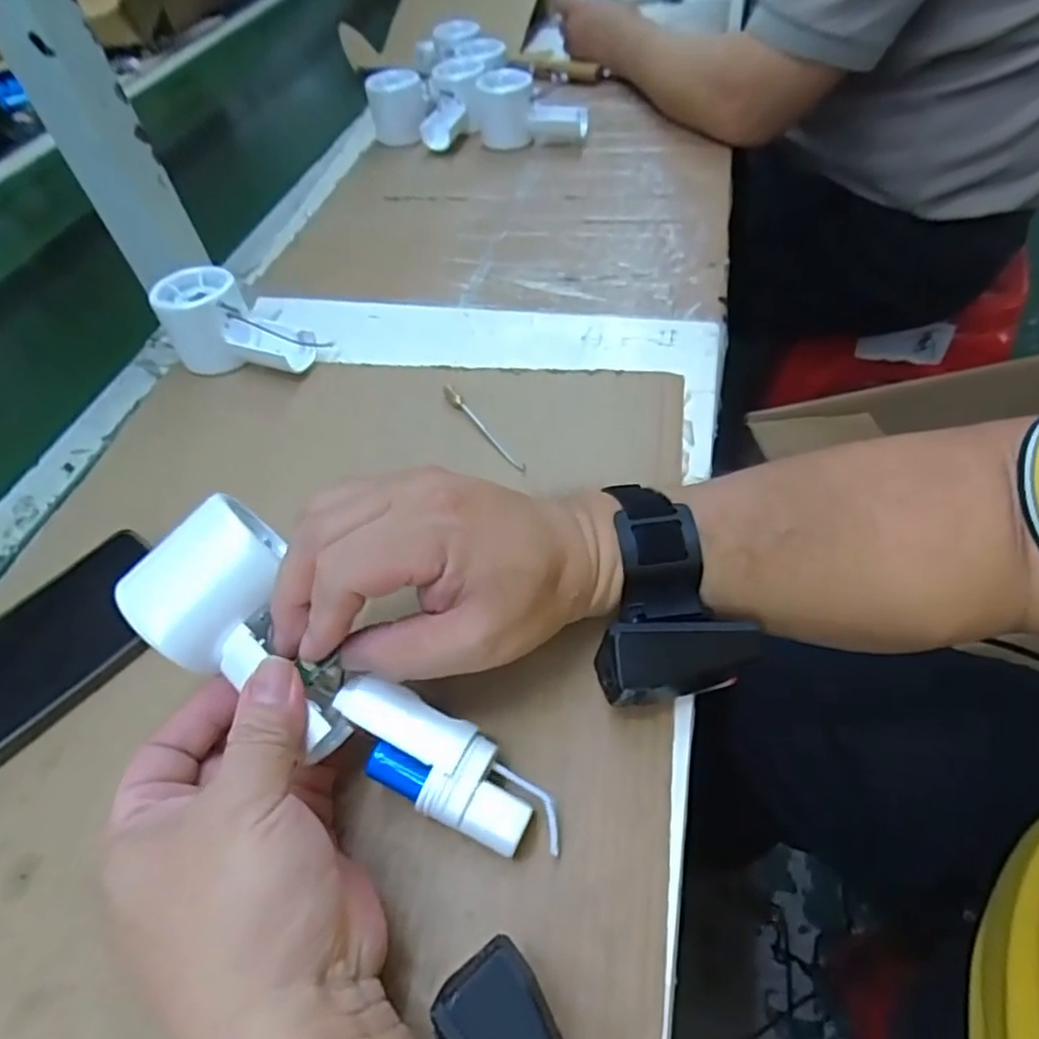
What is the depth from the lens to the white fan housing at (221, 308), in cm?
47.4
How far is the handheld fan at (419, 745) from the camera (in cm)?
27.5
